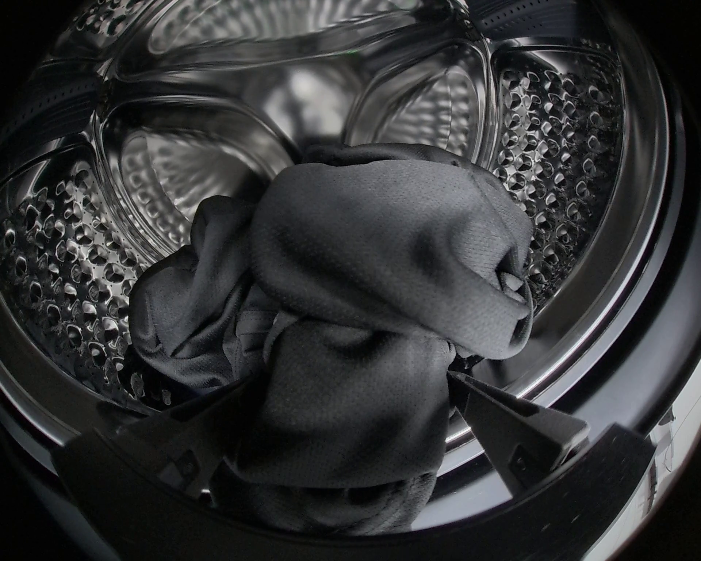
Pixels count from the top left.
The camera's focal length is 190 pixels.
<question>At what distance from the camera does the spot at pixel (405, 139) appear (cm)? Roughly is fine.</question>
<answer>17 centimetres.</answer>
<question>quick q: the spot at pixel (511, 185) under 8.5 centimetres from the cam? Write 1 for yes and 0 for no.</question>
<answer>0</answer>
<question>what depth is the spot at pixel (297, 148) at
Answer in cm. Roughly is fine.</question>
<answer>15 centimetres.</answer>
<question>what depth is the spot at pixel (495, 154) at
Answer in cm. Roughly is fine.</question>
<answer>20 centimetres.</answer>
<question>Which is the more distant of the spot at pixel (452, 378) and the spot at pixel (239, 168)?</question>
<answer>The spot at pixel (239, 168).</answer>
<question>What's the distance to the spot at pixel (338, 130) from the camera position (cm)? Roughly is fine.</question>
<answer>14 centimetres.</answer>
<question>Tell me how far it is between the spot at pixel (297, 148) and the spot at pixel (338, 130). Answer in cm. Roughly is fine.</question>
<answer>4 centimetres.</answer>
